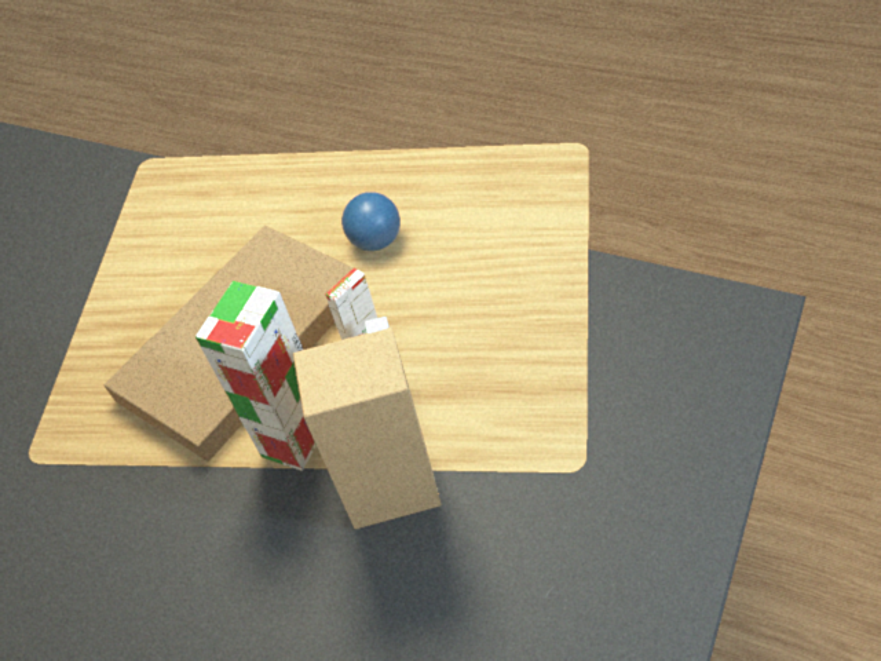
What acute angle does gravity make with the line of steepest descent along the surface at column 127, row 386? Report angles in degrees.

Roughly 90°

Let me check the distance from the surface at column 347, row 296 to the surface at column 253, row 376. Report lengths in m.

Roughly 0.129 meters

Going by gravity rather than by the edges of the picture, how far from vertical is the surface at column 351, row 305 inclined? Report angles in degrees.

Roughly 0°

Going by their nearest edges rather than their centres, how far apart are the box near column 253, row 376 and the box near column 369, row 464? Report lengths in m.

Roughly 0.031 meters

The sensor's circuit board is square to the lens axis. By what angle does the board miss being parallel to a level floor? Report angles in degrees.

Roughly 38°

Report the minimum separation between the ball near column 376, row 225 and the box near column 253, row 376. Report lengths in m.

Roughly 0.161 meters

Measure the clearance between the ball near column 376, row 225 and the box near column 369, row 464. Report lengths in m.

Roughly 0.204 meters

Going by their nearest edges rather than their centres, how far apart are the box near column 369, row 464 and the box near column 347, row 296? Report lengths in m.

Roughly 0.097 meters

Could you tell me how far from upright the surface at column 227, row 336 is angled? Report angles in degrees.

Roughly 89°

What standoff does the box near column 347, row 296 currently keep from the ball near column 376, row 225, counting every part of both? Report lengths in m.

Roughly 0.079 meters

